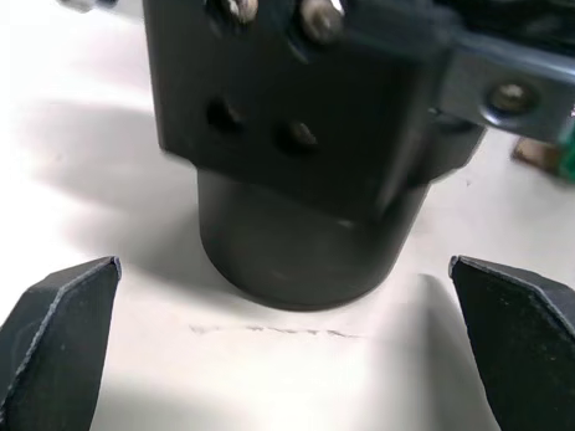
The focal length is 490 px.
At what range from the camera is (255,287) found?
99 mm

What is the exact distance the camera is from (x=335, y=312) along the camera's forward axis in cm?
10.1

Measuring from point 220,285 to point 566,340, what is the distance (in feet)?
0.206

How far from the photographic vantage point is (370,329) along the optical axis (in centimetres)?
9.9

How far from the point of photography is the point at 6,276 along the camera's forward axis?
0.097 m

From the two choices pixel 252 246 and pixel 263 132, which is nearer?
pixel 263 132

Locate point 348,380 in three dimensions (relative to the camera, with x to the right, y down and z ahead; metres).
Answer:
(0.011, 0.031, 0.091)

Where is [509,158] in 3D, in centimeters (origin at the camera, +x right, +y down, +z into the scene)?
(6.2, -1.6, 14.2)

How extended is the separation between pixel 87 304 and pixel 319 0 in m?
0.058

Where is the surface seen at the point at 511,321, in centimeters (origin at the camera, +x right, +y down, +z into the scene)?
(3.6, 1.7, 8.1)

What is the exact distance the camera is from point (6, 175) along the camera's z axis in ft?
0.384

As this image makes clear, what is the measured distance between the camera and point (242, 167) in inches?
2.60

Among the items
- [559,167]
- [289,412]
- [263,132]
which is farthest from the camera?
[559,167]

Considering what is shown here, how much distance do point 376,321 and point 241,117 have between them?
5.7cm

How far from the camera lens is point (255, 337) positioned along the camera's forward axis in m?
0.095

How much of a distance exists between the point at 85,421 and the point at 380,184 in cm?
6.1

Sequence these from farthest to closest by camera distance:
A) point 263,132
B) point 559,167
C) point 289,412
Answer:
1. point 559,167
2. point 289,412
3. point 263,132

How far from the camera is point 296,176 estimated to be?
64mm

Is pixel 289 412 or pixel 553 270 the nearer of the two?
pixel 289 412

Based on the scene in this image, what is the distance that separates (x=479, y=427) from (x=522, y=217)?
5.9cm

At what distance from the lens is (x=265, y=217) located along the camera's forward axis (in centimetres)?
8.2

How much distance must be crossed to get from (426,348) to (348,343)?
0.62 inches
